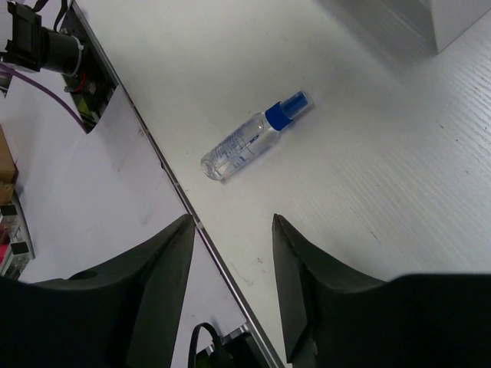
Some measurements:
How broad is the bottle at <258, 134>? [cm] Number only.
3.3
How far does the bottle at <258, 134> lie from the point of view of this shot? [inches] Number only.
11.2
